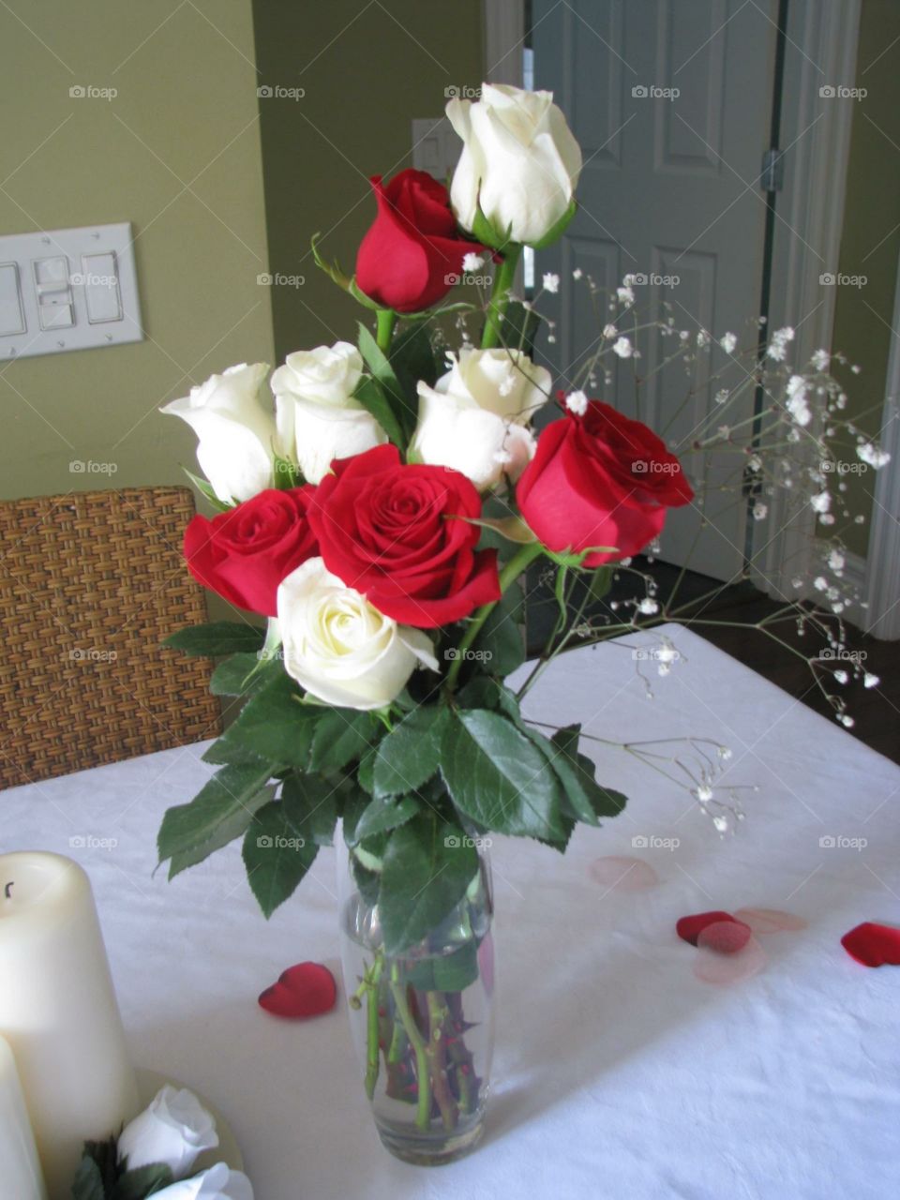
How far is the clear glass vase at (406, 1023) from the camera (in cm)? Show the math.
Edges: (340, 843), (441, 1164)
Actual size ≈ 18.2 cm
Apparent size = √((441 - 340)² + (1164 - 843)²) = 337 px
Focal length ≈ 1210 px
Depth = focal length × actual size / apparent size = 1210 × 18.2 / 337 = 65.3 cm
